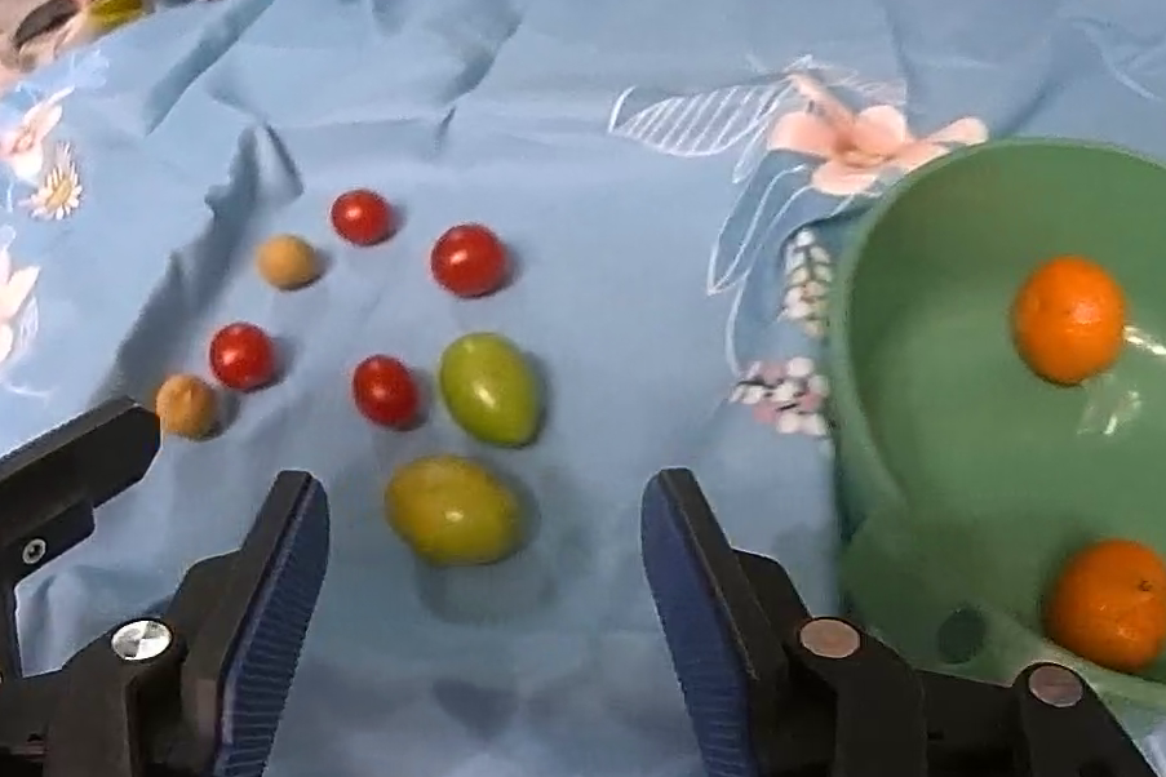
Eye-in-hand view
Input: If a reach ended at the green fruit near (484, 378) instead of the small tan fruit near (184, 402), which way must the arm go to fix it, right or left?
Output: Left
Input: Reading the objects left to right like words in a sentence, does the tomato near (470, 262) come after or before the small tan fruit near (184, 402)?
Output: After
